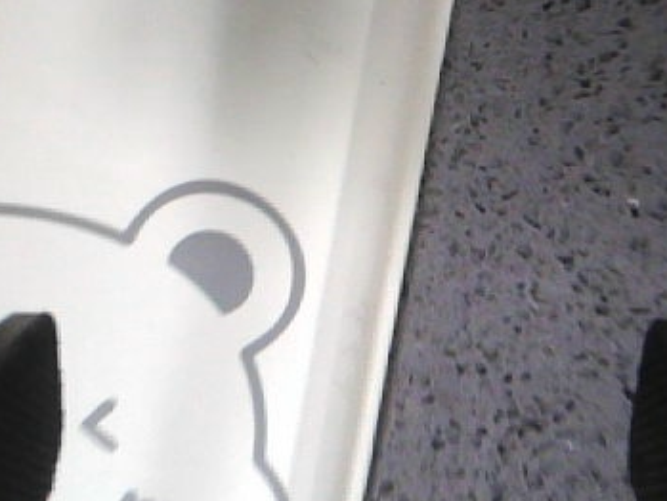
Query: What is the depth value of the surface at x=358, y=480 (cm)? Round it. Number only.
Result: 19
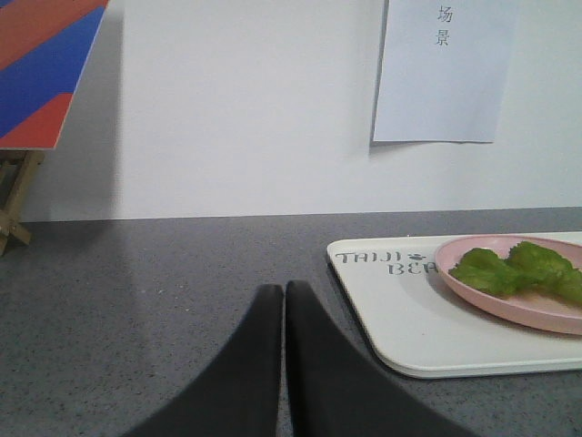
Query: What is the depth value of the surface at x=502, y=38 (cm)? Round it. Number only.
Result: 68
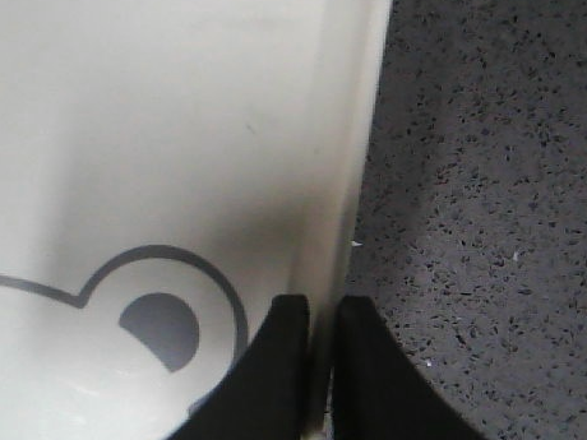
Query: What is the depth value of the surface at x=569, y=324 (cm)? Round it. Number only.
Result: 24
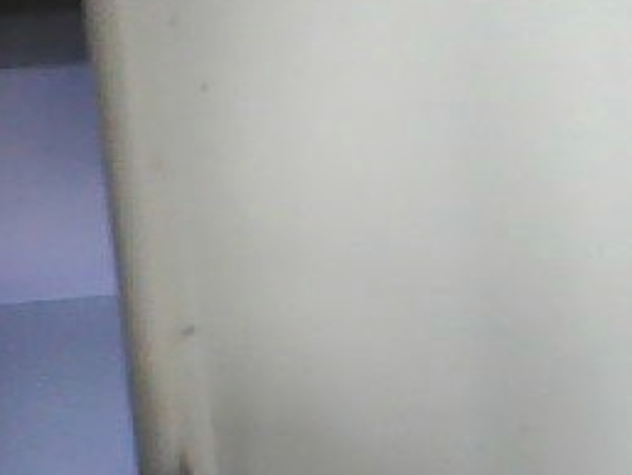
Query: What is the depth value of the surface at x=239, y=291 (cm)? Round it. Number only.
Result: 15
